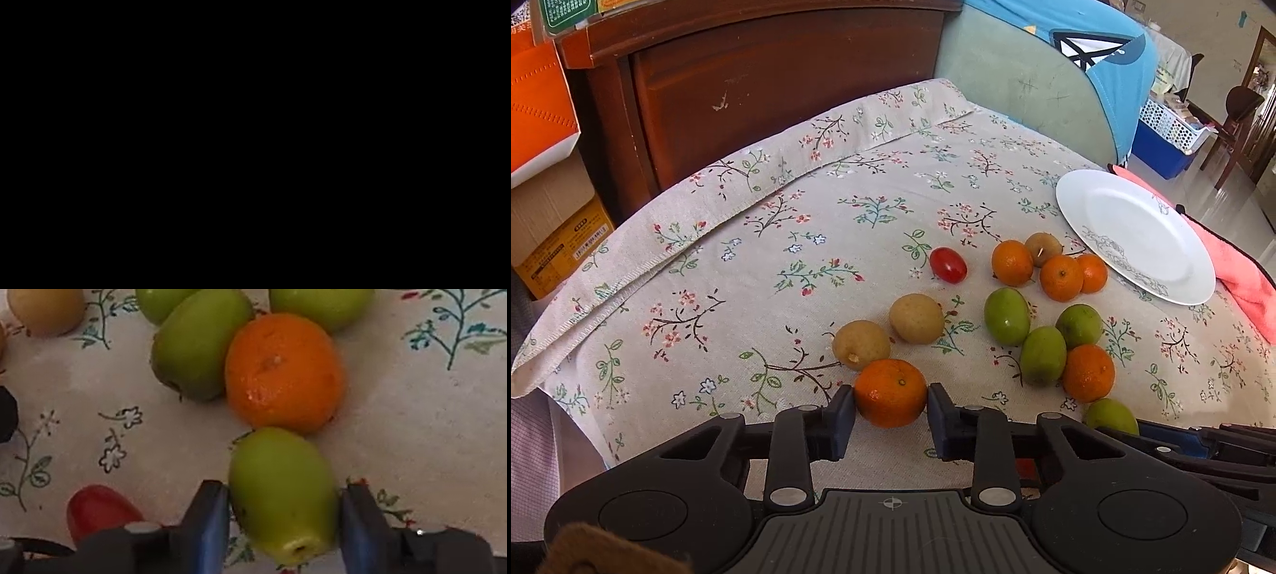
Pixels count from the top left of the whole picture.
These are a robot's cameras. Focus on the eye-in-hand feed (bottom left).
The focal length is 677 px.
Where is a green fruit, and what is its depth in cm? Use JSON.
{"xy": [281, 487], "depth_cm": 14.1}
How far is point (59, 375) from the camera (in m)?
0.238
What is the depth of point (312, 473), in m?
0.143
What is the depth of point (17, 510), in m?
0.207
